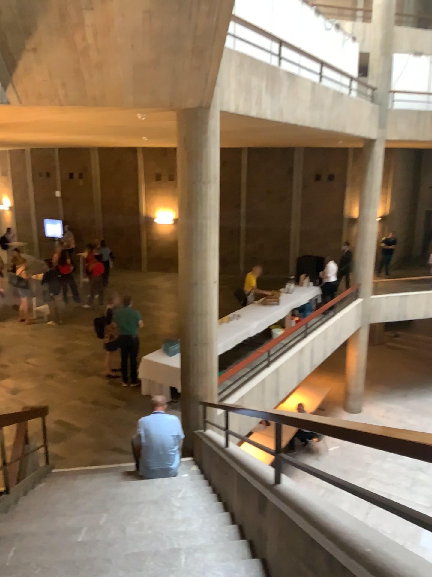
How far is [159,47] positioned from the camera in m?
4.53

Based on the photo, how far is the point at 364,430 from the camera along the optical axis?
1.54 m

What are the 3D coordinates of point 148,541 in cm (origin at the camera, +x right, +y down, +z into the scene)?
(-44, 171, 319)

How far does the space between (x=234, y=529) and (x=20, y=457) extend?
2526mm

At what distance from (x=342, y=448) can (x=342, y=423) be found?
2.35 ft

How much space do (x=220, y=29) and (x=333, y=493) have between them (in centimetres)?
404

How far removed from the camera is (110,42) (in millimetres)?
4465

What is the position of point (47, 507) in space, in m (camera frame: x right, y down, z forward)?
(-1.45, 1.94, 4.18)

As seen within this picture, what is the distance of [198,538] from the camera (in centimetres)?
319

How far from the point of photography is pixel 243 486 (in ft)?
10.8

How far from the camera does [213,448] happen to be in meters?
4.48

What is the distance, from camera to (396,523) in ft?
5.82

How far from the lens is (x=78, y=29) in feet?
14.2

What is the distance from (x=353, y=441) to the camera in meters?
1.60

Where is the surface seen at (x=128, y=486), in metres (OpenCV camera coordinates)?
(-0.85, 2.01, 4.75)
